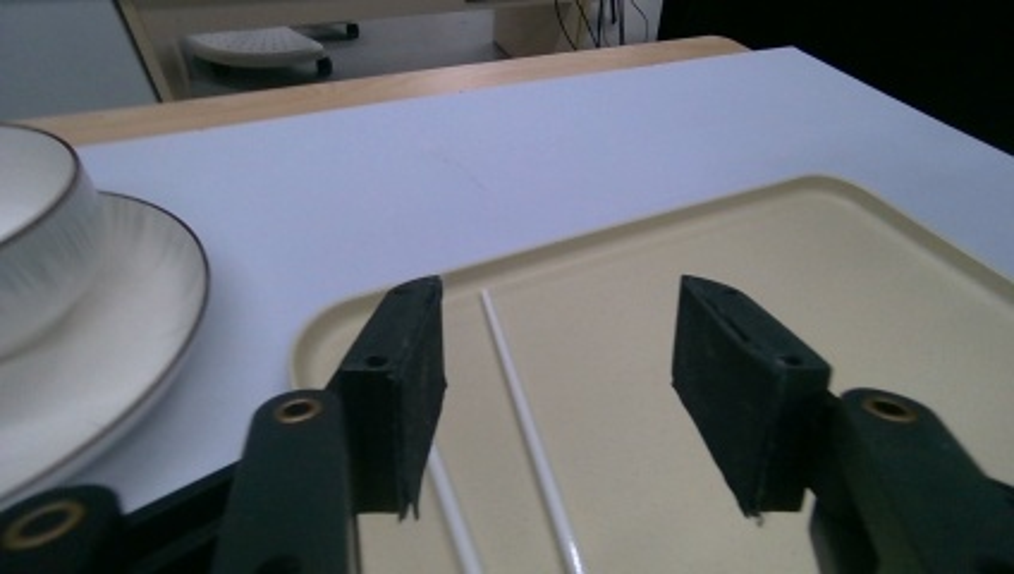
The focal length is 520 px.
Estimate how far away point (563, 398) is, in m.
0.23
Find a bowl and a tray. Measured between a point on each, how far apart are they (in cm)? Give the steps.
Bowl: pixel (32, 290), depth ≈ 19.1 cm
Tray: pixel (886, 297), depth ≈ 29.1 cm
Gap across the image ≈ 39.1 cm
Depth gap = 29.1 - 19.1 = 10.0 cm
Straight-line distance = √(gap across the image² + depth gap²) = √(39.1² + 10.0²) = 40.4 cm
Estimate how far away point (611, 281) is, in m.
0.28
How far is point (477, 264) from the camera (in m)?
0.27
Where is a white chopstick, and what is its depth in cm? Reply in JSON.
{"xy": [534, 441], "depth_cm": 21.5}
